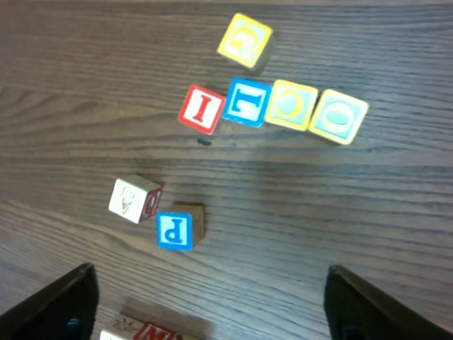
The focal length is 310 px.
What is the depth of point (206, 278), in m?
0.271
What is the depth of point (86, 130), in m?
0.294
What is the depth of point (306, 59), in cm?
23.0
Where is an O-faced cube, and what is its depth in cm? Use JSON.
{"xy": [341, 110], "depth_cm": 19.8}
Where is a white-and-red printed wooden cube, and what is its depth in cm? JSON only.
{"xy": [205, 102], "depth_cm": 22.5}
